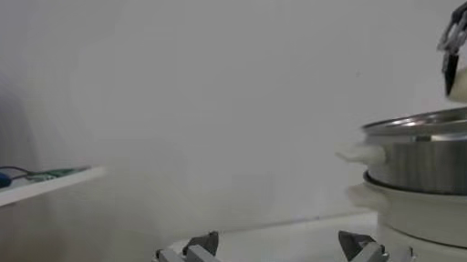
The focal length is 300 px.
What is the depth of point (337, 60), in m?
0.668
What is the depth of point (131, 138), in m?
0.703
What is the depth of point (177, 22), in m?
0.659
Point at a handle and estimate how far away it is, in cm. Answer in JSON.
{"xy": [368, 155], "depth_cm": 37.1}
